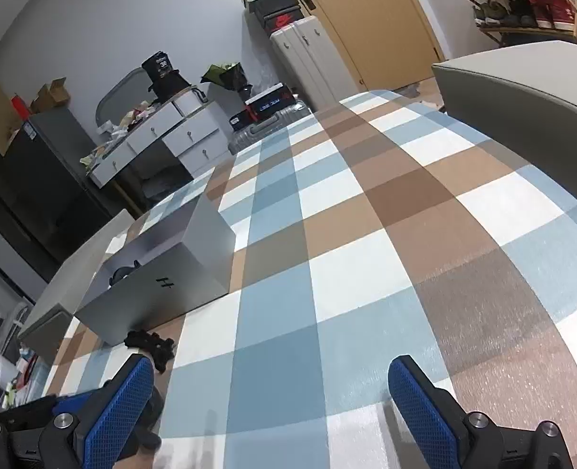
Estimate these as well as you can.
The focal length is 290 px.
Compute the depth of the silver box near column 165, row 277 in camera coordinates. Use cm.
About 23.4 cm.

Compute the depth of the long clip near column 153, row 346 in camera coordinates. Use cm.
About 22.7 cm.

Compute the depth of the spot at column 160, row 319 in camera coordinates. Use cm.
About 26.1 cm.

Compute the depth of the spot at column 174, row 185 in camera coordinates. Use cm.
About 199.1 cm.

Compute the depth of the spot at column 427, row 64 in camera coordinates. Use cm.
About 185.7 cm.

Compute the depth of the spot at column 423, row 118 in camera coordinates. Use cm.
About 33.5 cm.

